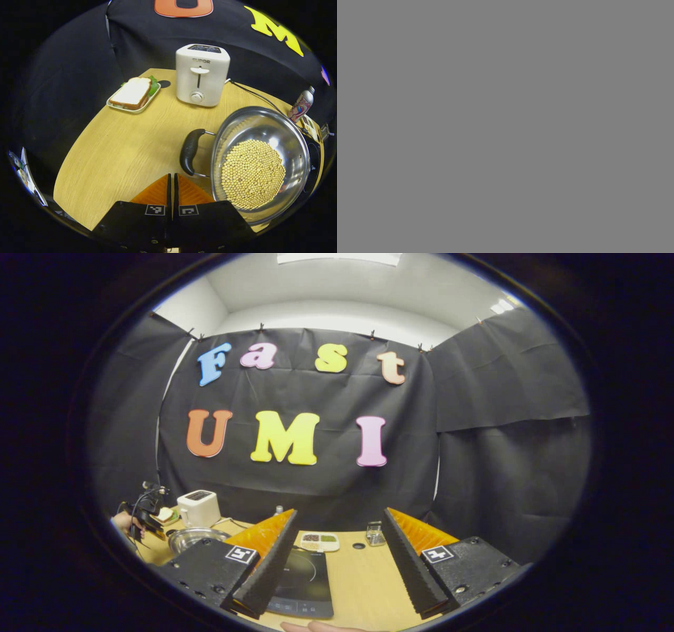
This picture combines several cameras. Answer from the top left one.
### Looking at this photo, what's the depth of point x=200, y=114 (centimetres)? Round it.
Close to 26 cm.

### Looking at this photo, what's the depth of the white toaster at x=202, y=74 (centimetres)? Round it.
Close to 20 cm.

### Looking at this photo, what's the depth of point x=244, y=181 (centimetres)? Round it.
Close to 15 cm.

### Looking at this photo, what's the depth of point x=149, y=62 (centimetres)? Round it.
Close to 48 cm.

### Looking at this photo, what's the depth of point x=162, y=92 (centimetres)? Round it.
Close to 33 cm.

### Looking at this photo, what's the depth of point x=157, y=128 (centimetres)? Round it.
Close to 25 cm.

